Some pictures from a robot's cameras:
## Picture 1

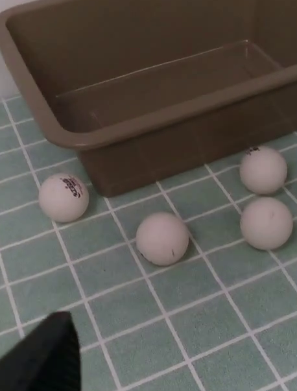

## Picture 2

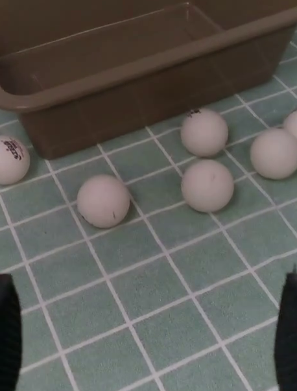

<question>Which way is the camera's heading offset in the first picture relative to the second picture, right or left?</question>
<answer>Left.</answer>
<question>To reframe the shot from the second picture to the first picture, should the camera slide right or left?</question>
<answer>Left.</answer>
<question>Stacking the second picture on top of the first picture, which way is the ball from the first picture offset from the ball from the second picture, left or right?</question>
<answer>Right.</answer>
